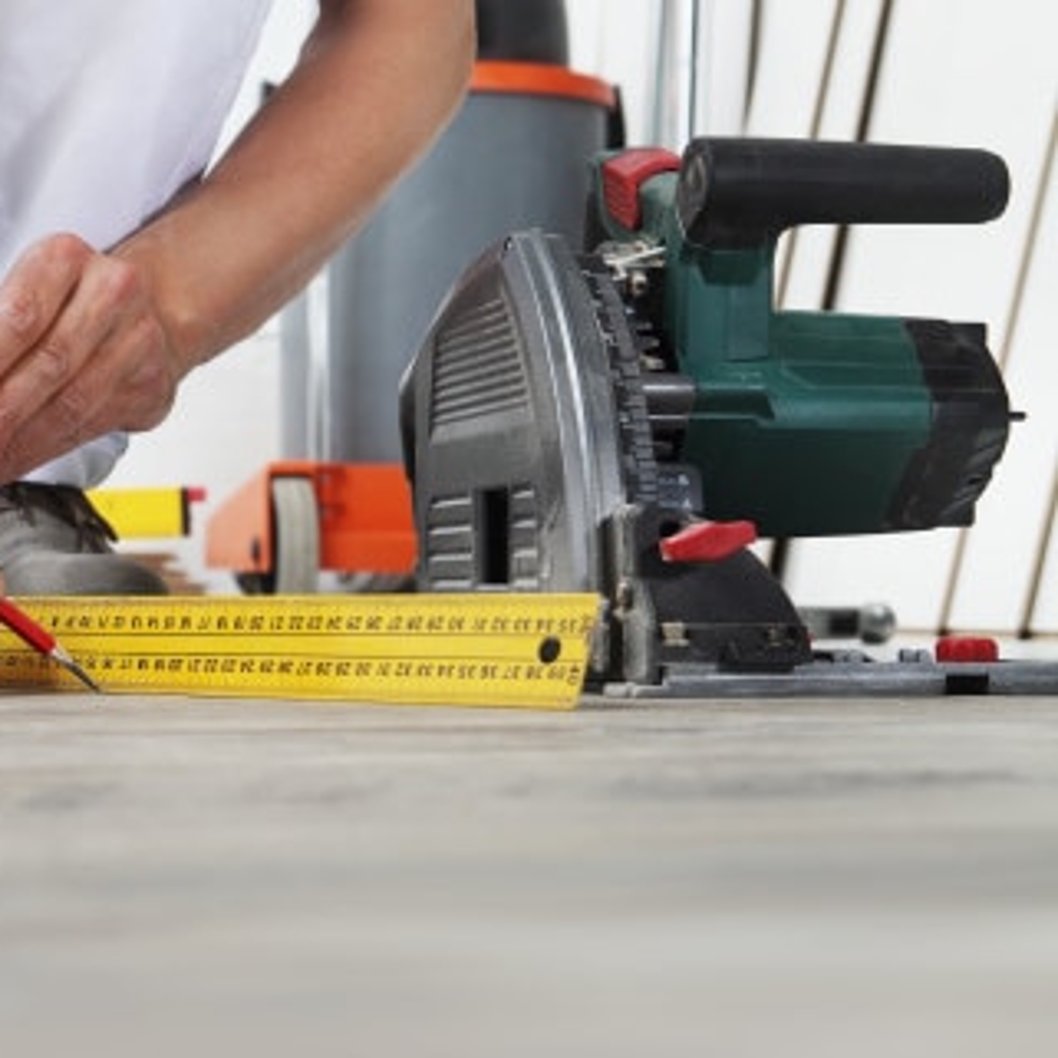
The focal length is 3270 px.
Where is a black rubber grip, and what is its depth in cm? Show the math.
Location: (828, 186)
Edge pixels: (677, 192), (1006, 182)
Span in the image = √((1006 − 677)² + (192 − 182)²) = 329 px
Real span ≈ 12.7 cm
Depth = focal length × real span ÷ span in the image = 3270 × 12.7 ÷ 329 = 126.2 cm
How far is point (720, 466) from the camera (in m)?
1.265
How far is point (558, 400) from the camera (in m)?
1.201
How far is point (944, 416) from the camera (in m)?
1.279
